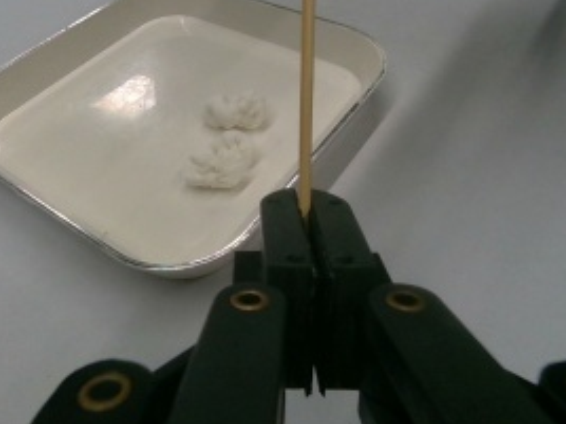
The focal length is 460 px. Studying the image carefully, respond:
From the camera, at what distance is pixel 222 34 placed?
243mm

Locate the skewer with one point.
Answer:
[307, 74]

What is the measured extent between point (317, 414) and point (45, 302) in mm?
96

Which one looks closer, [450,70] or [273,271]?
[273,271]

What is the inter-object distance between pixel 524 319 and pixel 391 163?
7.3cm

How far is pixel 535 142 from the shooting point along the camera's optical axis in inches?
7.58

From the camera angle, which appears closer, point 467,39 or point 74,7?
point 467,39

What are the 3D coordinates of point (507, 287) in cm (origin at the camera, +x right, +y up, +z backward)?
(7.2, -2.4, -15.3)

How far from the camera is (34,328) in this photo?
0.474 feet

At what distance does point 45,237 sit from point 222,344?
13.3cm

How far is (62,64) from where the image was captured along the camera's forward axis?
0.220 m

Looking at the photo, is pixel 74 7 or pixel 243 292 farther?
pixel 74 7

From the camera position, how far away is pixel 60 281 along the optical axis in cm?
15.5

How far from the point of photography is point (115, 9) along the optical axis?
237mm

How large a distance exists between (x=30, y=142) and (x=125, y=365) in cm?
17.0

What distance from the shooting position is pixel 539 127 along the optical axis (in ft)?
0.648

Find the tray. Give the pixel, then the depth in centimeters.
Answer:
(68, 222), 14.9 centimeters

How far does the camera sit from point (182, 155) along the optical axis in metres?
0.189

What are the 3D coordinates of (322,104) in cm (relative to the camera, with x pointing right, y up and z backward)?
(1.7, 4.9, -20.7)
